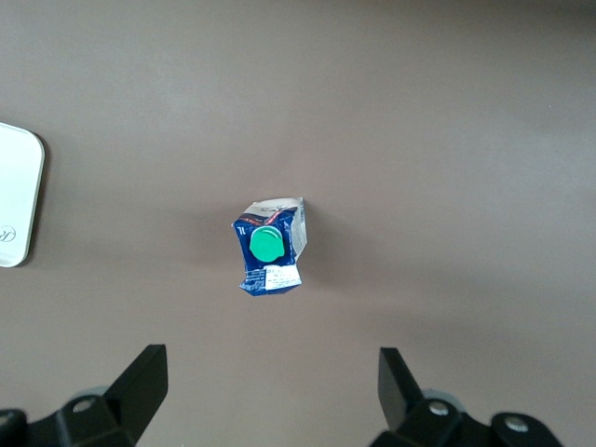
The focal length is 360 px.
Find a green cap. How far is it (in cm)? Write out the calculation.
Pixel: (265, 247)
Edges: (263, 226), (268, 262)
Span in pixels = sqrt((268 - 263)**2 + (262 - 226)**2) = 36 px
True span ~ 3.5 cm
Distance = focal length * true span / span in pixels = 360 * 3.5 / 36 = 35.0 cm
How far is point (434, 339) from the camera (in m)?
0.554
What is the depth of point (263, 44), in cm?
50.0
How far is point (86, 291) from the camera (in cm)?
57.5
